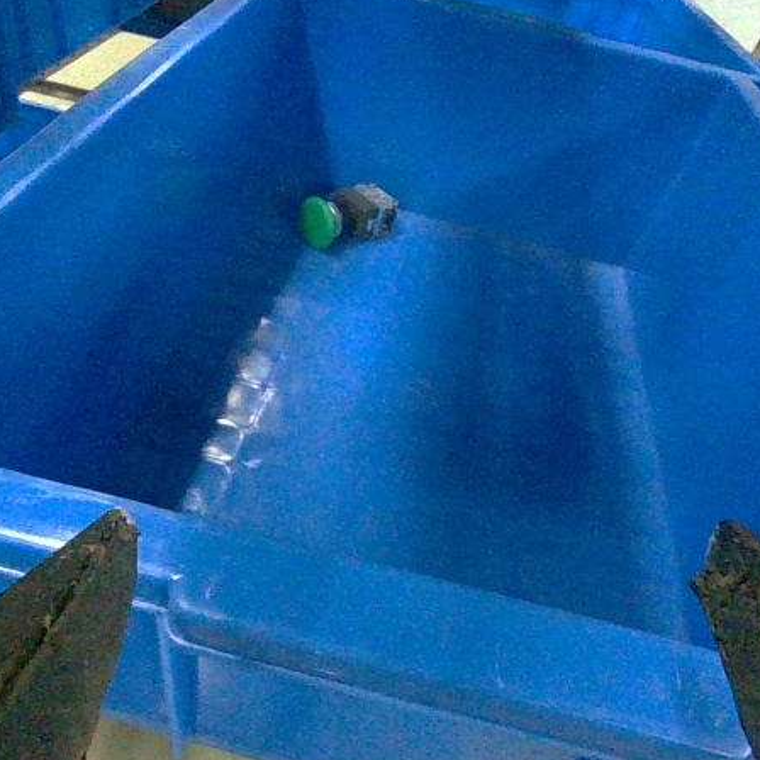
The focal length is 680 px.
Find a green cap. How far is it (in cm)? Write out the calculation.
Location: (319, 216)
Opposite edges: (320, 199), (320, 248)
Apparent size = 248 - 199 = 49 px
Real size: about 3.7 cm
Distance = focal length * real size / apparent size = 680 * 3.7 / 49 = 51.3 cm
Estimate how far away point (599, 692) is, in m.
0.13
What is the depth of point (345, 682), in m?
0.14
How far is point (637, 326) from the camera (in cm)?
53.3
